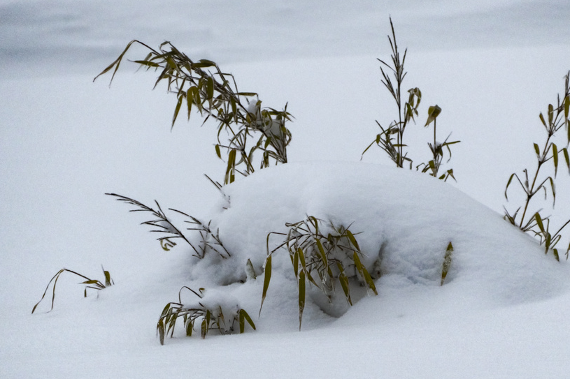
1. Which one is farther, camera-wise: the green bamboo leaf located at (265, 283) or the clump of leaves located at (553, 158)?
the clump of leaves
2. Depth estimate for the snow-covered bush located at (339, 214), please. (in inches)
59.3 inches
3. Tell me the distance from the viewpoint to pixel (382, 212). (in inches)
60.6 inches
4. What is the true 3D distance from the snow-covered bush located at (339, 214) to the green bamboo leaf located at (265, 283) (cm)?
21.3 centimetres
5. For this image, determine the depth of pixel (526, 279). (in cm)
151.9 centimetres
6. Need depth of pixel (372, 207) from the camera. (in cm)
153.2 centimetres
